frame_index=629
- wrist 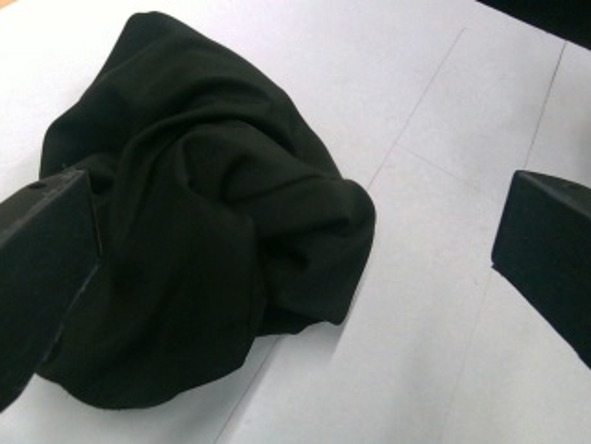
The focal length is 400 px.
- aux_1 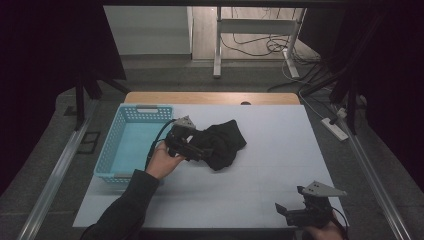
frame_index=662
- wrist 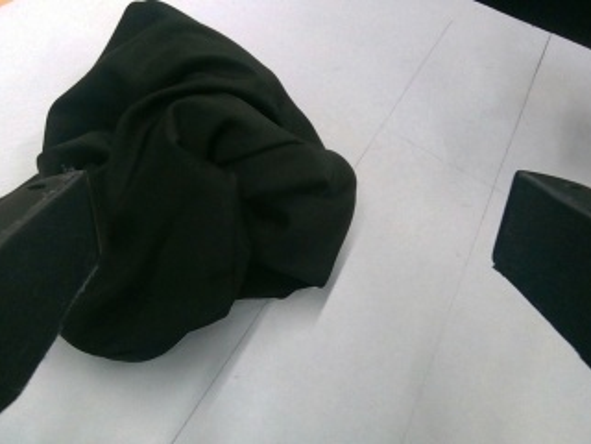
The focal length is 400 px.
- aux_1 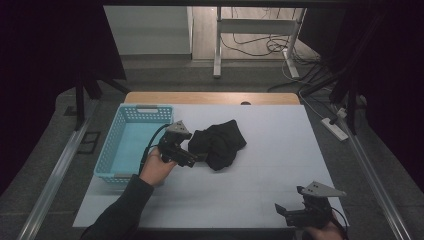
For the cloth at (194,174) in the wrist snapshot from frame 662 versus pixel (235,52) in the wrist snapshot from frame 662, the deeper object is pixel (235,52) in the wrist snapshot from frame 662.
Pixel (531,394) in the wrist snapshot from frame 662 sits 224 millimeters from the camera.
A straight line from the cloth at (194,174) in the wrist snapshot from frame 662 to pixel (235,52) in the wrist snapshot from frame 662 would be 98 millimeters long.
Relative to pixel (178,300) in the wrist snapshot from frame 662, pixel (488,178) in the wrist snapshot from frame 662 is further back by 145 millimeters.
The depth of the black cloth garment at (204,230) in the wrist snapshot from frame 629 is 139 millimeters.
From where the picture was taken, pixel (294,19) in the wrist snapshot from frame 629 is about 351 millimeters away.
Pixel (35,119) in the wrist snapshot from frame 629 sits 246 millimeters from the camera.
